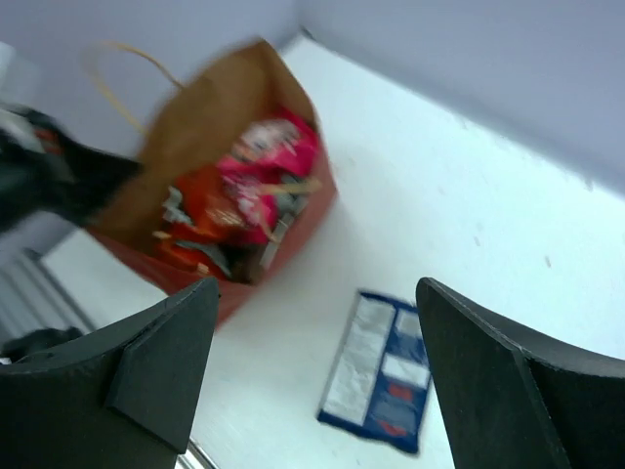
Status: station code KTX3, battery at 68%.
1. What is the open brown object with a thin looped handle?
It is a paper bag.
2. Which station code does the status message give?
KTX3
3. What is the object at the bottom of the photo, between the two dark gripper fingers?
It is a flat dark blue packet with pale printed panels.
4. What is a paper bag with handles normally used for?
Carrying items
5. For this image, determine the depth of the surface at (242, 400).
Maybe 53.6 centimetres.
